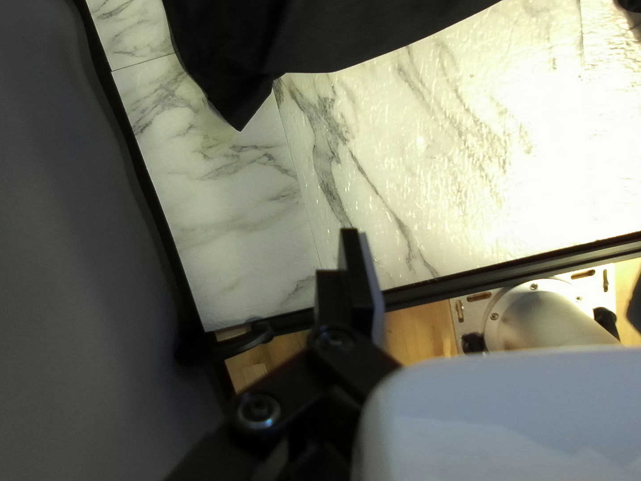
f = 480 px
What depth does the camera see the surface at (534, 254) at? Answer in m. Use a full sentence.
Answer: Along the camera's viewing axis, the surface at (534, 254) is 0.567 m out.
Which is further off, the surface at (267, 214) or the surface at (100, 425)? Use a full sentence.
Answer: Of the surface at (267, 214) and the surface at (100, 425), the one farther from the camera is the surface at (267, 214).
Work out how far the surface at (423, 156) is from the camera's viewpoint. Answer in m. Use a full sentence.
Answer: The surface at (423, 156) has a depth from the camera of 0.527 m.
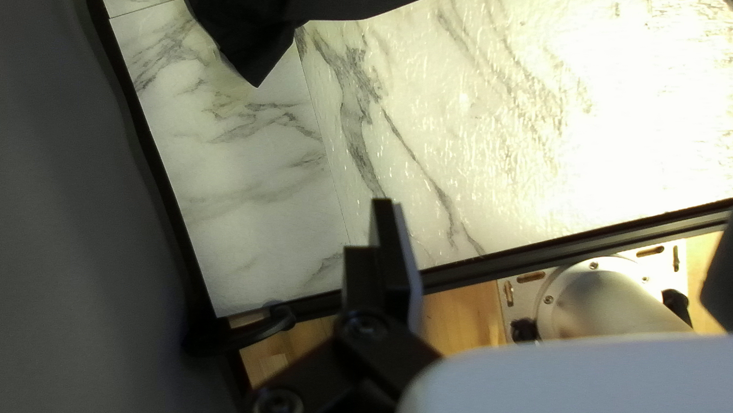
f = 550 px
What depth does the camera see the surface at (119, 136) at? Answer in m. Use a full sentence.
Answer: Along the camera's viewing axis, the surface at (119, 136) is 0.494 m out.
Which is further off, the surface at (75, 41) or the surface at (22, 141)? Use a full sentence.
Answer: Of the surface at (75, 41) and the surface at (22, 141), the one farther from the camera is the surface at (75, 41).
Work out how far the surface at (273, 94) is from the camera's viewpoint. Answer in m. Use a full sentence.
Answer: The surface at (273, 94) has a depth from the camera of 0.516 m.
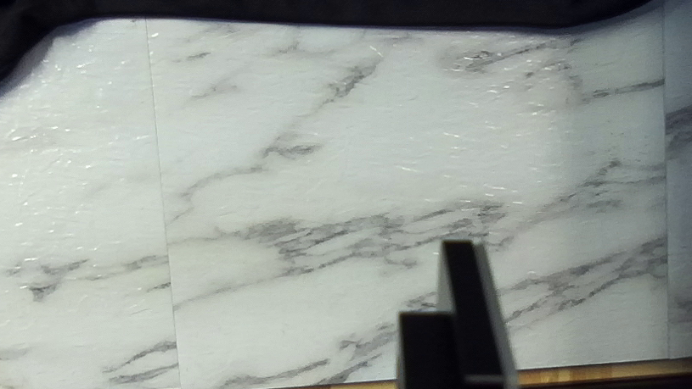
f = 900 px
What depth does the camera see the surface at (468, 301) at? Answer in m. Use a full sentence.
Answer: Along the camera's viewing axis, the surface at (468, 301) is 0.118 m out.
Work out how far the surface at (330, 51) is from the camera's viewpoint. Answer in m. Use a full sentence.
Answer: The surface at (330, 51) has a depth from the camera of 0.536 m.
